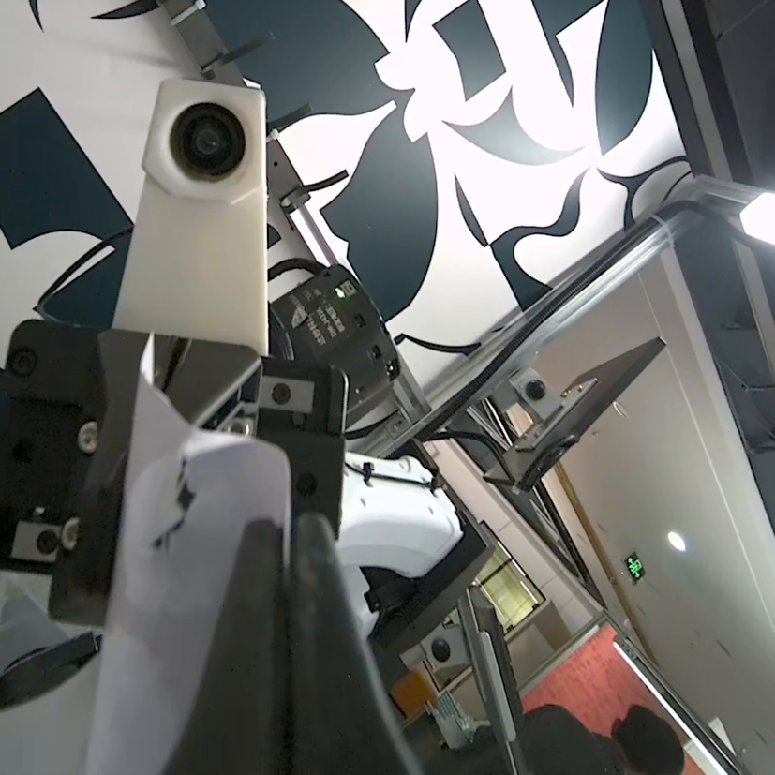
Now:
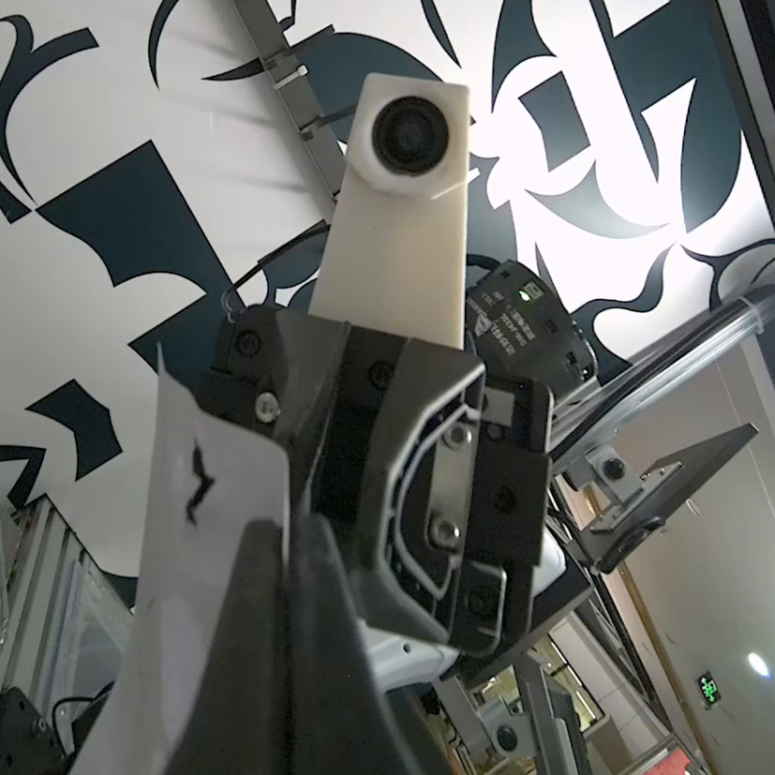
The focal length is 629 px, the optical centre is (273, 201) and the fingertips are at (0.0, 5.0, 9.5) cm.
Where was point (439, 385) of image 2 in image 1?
[215, 388]
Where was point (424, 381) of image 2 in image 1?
[203, 386]
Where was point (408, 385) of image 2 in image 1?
[186, 391]
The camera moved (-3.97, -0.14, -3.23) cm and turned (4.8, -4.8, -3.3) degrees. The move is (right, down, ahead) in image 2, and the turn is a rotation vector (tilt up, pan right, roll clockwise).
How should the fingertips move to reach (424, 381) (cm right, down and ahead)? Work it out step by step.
Match in image 1: (203, 386)
Lens distortion: small
With the camera's turn undone = (203, 386) rotated by (-4.8, 4.8, 3.3) degrees = (242, 440)
Disparity in x = 242 - 424 = -182 px
Pixels from centre = 242 - 273 = -31 px
Depth = (focal length * move right - pixels from centre * move ahead) / disparity = (629 * (-3.97) - (-31) * (-3.23)) / (-182) = (-2497.13 - 100.13) / (-182) = -2597.26 / (-182) = 14.3 cm
Right of the camera ~ 3.4 cm
Down from the camera ~ 3.8 cm
From the fingertips = (right, down, depth) - fingertips = (3.4, 3.8, 14.3) - (0.0, 5.0, 9.5) = (3.4, -1.2, 4.8) cm
Would the fingertips close on that exact spot? no
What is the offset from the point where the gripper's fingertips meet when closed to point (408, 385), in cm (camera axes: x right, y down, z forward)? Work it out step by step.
Match in image 1: (186, 391)
Lens distortion: small
With the camera's turn undone = (186, 391) rotated by (-4.8, 4.8, 3.3) degrees = (225, 444)
Disparity in x = 225 - 408 = -183 px
Pixels from centre = 225 - 273 = -48 px
Depth = (focal length * move right - pixels from centre * move ahead) / disparity = (629 * (-3.97) - (-48) * (-3.23)) / (-183) = (-2497.13 - 155.04) / (-183) = -2652.17 / (-183) = 14.5 cm
Right of the camera ~ 3.1 cm
Down from the camera ~ 4.0 cm
From the fingertips = (right, down, depth) - fingertips = (3.1, 4.0, 14.5) - (0.0, 5.0, 9.5) = (3.1, -1.0, 5.0) cm
Would the fingertips close on that exact spot? no
